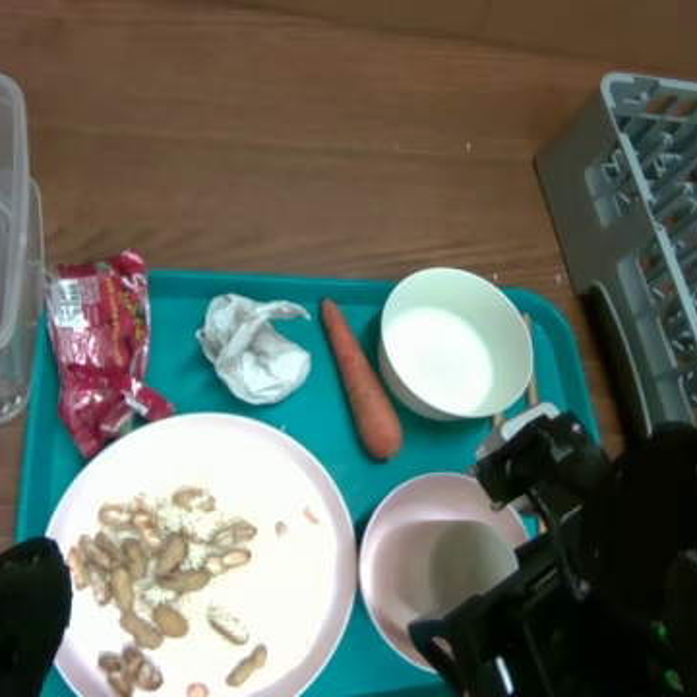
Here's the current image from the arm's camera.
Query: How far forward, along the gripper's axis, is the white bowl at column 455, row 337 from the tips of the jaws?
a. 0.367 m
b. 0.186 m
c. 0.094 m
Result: a
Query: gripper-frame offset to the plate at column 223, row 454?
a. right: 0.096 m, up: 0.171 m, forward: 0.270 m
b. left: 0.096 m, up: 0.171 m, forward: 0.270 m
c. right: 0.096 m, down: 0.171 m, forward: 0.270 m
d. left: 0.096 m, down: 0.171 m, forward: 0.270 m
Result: d
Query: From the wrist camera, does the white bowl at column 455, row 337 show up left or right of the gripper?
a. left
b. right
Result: b
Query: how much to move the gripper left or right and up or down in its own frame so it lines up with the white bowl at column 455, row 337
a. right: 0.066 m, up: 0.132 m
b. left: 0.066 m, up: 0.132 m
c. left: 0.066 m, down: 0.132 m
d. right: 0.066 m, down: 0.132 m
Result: d
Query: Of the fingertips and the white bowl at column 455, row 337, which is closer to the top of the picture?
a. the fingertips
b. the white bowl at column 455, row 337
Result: b
